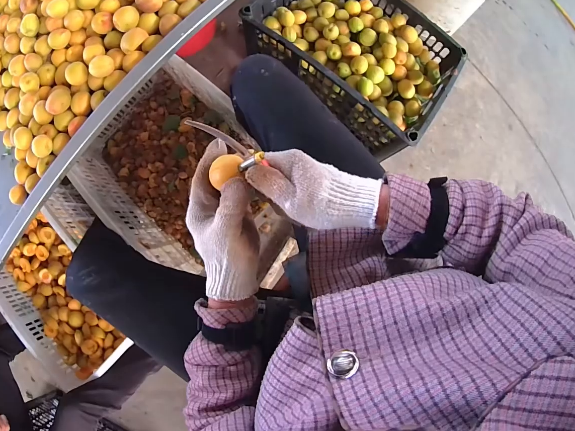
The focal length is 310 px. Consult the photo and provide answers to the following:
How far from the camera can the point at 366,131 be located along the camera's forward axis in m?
0.729

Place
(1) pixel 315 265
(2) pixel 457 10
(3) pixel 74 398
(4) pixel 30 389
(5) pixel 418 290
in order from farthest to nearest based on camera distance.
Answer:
(4) pixel 30 389 → (2) pixel 457 10 → (3) pixel 74 398 → (1) pixel 315 265 → (5) pixel 418 290

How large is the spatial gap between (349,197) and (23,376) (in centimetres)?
133.7

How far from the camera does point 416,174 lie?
2.778 ft

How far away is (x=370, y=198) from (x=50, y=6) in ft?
1.905

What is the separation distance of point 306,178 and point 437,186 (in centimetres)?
14.8

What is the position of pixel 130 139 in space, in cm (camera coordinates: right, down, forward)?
(-43.3, -21.3, 76.3)

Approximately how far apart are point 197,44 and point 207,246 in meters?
0.760

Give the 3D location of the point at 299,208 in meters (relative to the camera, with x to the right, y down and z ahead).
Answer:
(0.011, -0.006, 0.291)

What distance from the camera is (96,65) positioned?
1.183 ft

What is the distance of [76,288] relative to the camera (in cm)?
37.8

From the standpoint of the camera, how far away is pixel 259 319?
0.371 metres

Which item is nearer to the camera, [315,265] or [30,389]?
[315,265]

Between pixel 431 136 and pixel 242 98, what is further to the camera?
pixel 431 136

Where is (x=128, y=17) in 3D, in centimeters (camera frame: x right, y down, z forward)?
(-23.8, -31.9, 36.9)

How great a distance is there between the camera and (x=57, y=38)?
35.7 centimetres

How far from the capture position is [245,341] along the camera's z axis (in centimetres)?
34.7

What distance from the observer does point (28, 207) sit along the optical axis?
370 millimetres

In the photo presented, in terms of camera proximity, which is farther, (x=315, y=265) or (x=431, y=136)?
(x=431, y=136)

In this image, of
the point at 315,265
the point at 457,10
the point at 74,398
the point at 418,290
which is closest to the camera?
the point at 418,290

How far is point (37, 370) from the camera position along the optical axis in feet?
2.514

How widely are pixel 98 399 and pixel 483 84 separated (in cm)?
139.4

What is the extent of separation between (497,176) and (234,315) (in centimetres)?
94.8
